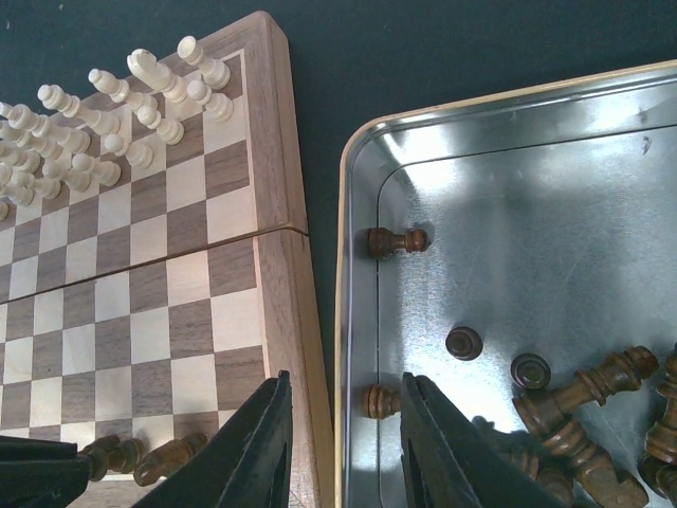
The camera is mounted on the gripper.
How far does the metal tin at (354,191) lie from the point of view of this shot?
A: 0.310 meters
B: 0.530 meters
C: 0.905 meters
D: 0.181 meters
Answer:
D
How far does the pawn at (397,241) lie from the point of view of this shot?
A: 0.297 meters
B: 0.646 meters
C: 0.201 meters
D: 0.438 meters
Answer:
C
How far does the point at (442,165) lie from the point of view of this shot?
A: 0.212 meters
B: 0.435 meters
Answer:
A
How far does the point at (286,385) lie from the point of view of this shot?
A: 0.217 meters
B: 0.057 meters
C: 0.089 meters
D: 0.139 meters
Answer:
C
How far does the point at (616,324) lie from the point of view of this shot?
A: 0.761 meters
B: 0.281 meters
C: 0.171 meters
D: 0.462 meters
Answer:
C
How far does the point at (295,315) lie from the point of view of this shot?
A: 0.441 meters
B: 0.206 meters
Answer:
B
Can you tell how far the point at (164,237) is from the camera?
A: 0.250 meters
B: 0.173 meters
Answer:
A
